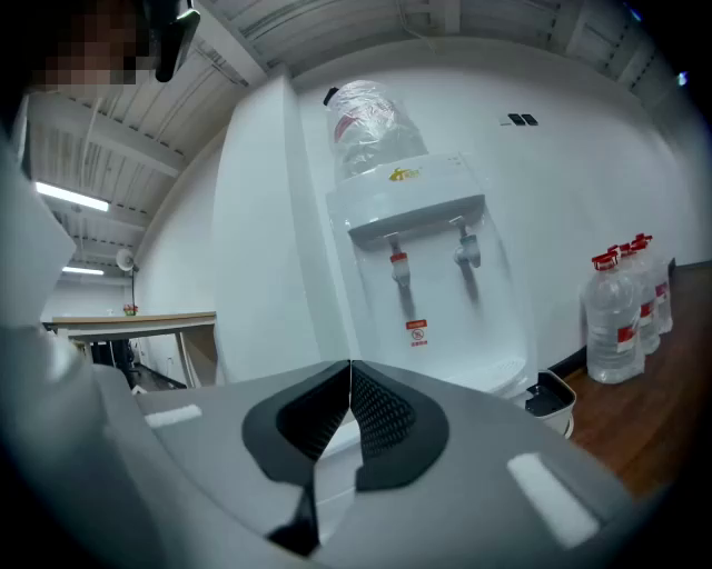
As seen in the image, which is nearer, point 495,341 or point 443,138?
point 495,341

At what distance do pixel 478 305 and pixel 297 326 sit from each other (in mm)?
478

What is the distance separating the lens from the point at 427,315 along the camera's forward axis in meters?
0.26

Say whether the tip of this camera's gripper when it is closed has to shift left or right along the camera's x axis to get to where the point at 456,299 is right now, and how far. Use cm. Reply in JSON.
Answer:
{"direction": "right", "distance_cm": 17.2}

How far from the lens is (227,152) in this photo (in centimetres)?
69.4

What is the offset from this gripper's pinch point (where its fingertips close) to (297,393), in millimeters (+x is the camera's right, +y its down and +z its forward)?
(-19, -3, -43)

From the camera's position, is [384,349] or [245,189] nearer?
[384,349]

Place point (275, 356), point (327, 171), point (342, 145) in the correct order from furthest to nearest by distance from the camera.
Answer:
1. point (327, 171)
2. point (275, 356)
3. point (342, 145)

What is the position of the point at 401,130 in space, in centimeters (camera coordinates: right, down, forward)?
(10.3, -34.7, 30.4)

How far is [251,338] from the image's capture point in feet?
1.78

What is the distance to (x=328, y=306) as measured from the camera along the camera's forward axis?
0.63 meters

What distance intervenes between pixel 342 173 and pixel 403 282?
0.33 meters

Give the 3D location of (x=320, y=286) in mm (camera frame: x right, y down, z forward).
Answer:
(-132, 22, 614)

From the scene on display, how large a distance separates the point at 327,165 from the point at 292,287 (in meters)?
0.73

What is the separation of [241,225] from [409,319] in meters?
0.71

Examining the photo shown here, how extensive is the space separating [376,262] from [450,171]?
0.20 meters

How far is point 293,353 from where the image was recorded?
0.50m

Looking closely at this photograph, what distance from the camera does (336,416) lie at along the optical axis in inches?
3.57

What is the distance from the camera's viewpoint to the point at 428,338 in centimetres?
25.6

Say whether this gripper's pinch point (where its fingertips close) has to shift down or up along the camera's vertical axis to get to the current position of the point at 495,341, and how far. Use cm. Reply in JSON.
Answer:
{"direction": "down", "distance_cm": 5.0}

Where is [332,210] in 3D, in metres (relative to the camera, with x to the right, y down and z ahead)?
(-0.042, -0.122, 0.279)

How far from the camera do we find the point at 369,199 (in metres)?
0.26

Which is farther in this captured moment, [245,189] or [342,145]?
[245,189]

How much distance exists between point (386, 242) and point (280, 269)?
39.0 centimetres

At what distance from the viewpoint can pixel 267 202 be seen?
0.57m

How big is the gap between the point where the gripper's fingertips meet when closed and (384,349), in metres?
0.18

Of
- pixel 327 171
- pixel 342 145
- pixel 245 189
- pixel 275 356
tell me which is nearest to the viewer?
pixel 342 145
